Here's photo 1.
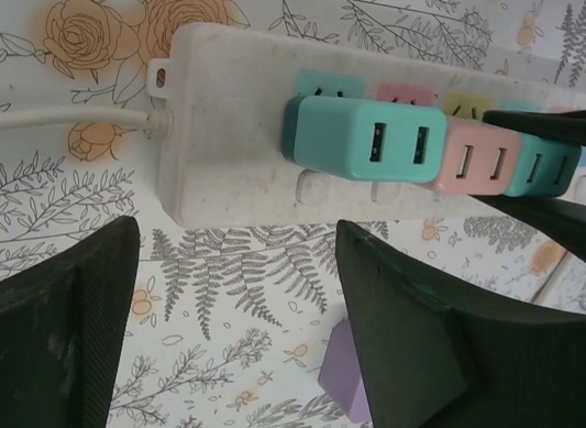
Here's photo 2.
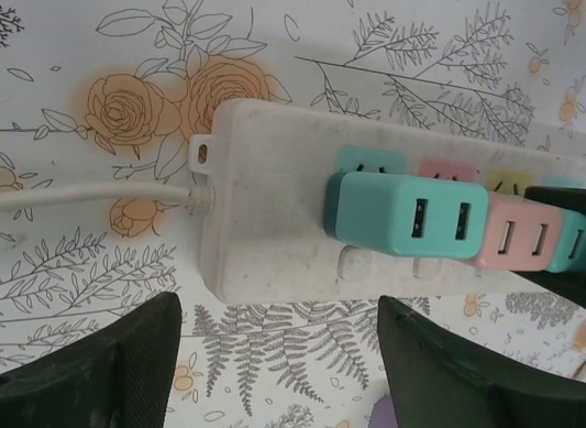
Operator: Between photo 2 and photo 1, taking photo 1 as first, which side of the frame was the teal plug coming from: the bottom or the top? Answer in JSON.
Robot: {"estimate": "the top"}
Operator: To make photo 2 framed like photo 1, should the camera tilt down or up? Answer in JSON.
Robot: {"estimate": "down"}
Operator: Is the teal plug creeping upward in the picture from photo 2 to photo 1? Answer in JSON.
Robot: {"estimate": "yes"}
